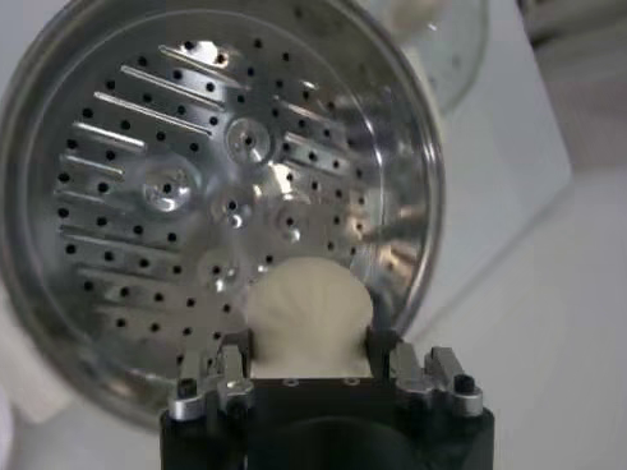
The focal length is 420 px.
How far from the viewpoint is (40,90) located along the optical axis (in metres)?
0.23

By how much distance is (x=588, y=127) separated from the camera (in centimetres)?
90.2

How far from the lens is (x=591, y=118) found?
0.93 meters

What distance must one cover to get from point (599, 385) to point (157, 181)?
19.25 inches

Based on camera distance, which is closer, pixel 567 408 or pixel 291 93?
pixel 291 93

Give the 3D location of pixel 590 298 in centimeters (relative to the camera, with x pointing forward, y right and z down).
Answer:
(55.5, 35.6, 8.2)

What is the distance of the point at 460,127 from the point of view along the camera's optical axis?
0.62m

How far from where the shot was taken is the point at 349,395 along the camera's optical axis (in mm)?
156

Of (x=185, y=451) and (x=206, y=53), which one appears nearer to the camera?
(x=185, y=451)

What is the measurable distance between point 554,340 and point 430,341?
159 millimetres

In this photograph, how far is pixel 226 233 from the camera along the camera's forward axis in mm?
328

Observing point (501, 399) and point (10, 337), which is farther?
point (501, 399)

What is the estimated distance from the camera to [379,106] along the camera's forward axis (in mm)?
345

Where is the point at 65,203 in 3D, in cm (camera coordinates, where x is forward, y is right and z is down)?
(27.1, -16.5, -2.1)

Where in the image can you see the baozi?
(304, 310)

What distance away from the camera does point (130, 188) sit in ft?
0.95

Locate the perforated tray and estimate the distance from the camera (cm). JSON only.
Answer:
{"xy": [174, 217], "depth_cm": 30.7}

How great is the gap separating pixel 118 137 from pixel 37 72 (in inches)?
2.94

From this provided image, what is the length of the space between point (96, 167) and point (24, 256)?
7.3cm
